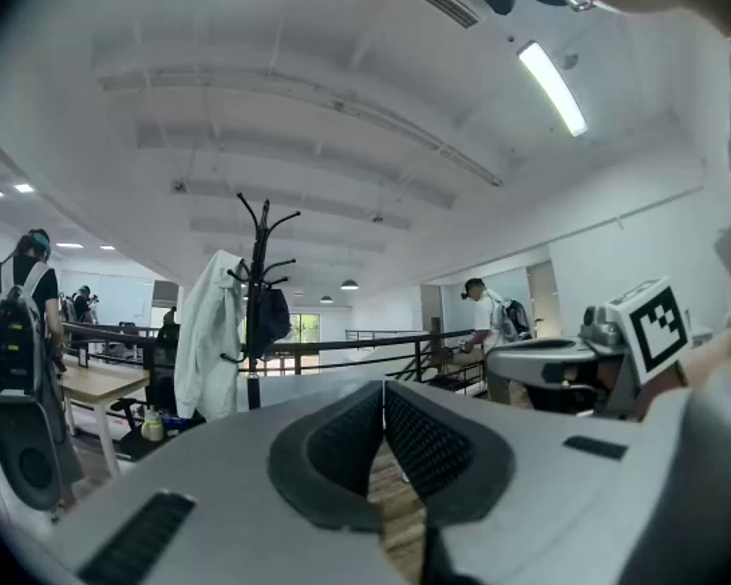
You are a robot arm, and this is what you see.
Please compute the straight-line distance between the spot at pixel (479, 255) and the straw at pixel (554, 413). Can't see any straw.
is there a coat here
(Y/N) Y.
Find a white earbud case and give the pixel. Not found.
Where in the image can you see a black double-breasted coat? Not in the image.
